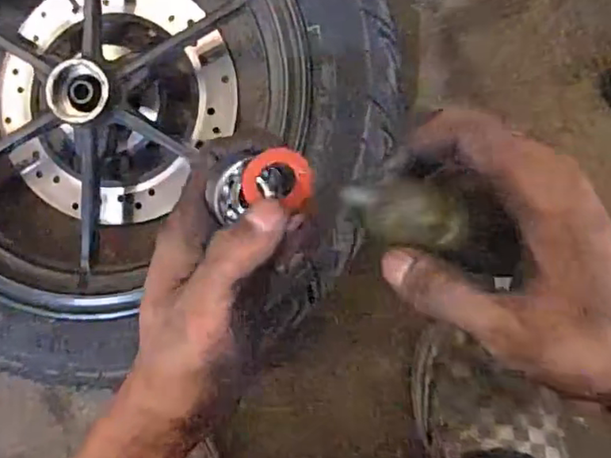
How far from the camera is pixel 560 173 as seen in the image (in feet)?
0.840

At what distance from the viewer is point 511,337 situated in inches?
9.95

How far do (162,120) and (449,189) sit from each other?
0.938ft

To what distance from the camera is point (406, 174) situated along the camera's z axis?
26.9 centimetres

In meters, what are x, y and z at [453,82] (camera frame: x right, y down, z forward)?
(0.112, -0.119, 0.497)

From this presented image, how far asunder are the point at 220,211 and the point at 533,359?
133mm

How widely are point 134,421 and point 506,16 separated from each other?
41.0cm

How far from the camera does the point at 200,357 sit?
0.816 feet

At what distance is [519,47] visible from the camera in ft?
1.623

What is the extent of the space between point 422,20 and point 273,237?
31.4 centimetres

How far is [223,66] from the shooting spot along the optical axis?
489 mm

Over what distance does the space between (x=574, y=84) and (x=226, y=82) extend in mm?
268

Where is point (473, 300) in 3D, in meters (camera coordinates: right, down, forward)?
(0.060, 0.025, 0.250)

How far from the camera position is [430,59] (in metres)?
0.496

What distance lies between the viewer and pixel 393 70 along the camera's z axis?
40.5cm

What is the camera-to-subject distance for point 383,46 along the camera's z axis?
0.400 meters

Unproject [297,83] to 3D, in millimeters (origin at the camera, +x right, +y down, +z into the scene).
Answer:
(-8, -100, 401)
